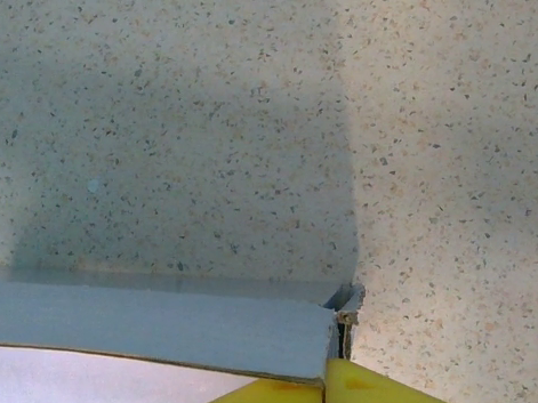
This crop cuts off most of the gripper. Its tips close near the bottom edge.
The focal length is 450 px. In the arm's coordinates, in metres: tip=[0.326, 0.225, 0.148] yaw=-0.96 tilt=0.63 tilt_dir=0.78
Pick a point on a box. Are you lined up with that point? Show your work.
Box: pixel (91, 354)
Where the gripper would land, going straight down: (357, 330)
Gap right in the image ≈ -0.049 m
Gap up in the image ≈ 0.007 m (as if seen from straight overhead; perspective puts the point's pixel below the landing spot)
Image right, in the arm's axes = (cos(yaw), sin(yaw)) = (cos(-0.96), sin(-0.96)) = (0.574, -0.819)
Image up, in the arm's axes = (-sin(yaw), cos(yaw)) = (0.819, 0.574)
Move = gap right × image right + gap up × image up = -0.049 × (0.574, -0.819) + 0.007 × (0.819, 0.574) = (-0.022, 0.044) m
New position = tip + move = (0.326, 0.225) + (-0.022, 0.044) = (0.304, 0.269) m
Length of the move = √((-0.022)² + 0.044²) = 0.049 m
Lined up (within 0.02 m)? 0.049 ≥ 0.02, so no
